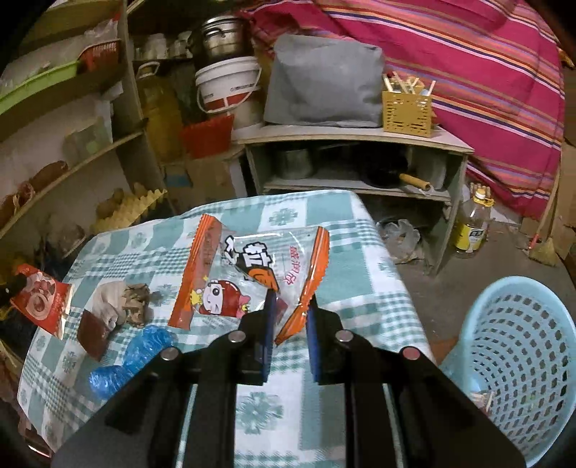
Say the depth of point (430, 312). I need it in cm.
approximately 68.1 cm
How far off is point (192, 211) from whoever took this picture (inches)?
approximately 16.5 in
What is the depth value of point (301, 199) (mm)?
approximately 415 mm
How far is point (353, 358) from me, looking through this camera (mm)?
approximately 63 mm
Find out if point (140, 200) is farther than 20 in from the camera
yes
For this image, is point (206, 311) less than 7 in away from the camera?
yes
